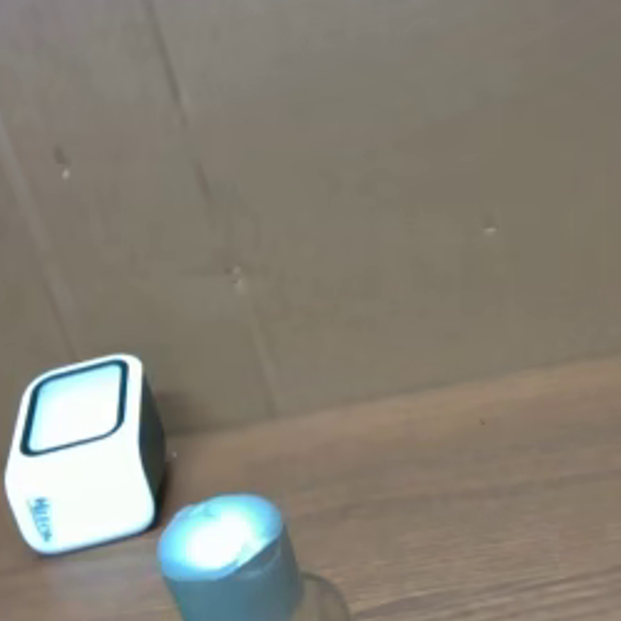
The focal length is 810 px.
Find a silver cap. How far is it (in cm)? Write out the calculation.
Location: (227, 557)
Endpoints: (173, 591), (291, 552)
Apparent size = √((291 − 173)² + (591 − 552)²) = 124 px
Actual size ≈ 2.8 cm
Distance from the camera = focal length × actual size ÷ apparent size = 810 × 2.8 ÷ 124 = 18.3 cm
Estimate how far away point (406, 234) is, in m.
0.591
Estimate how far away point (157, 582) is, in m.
0.477
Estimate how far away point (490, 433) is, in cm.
55.3
